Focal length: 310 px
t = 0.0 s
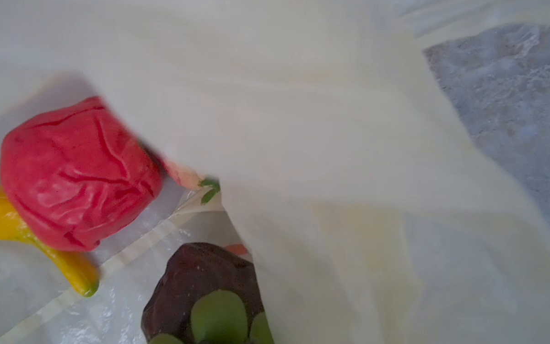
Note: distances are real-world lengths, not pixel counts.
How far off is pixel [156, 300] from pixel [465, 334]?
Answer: roughly 19.1 cm
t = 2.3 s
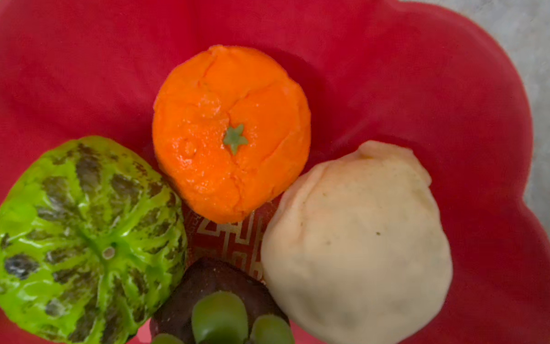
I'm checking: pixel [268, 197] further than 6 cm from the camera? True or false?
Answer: true
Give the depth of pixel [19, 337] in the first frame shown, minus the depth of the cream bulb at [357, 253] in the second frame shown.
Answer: 4.9 cm
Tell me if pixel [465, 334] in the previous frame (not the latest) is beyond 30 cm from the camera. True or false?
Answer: false
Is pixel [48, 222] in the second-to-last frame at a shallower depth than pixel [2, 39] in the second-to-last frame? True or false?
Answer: true
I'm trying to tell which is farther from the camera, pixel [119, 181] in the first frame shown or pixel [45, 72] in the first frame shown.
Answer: pixel [45, 72] in the first frame shown
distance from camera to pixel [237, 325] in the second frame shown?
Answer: roughly 8.9 cm
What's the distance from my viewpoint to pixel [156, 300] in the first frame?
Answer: roughly 11.6 cm
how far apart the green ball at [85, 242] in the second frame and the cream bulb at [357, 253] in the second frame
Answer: roughly 9.3 cm
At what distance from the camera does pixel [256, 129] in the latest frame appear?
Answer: roughly 11.4 cm
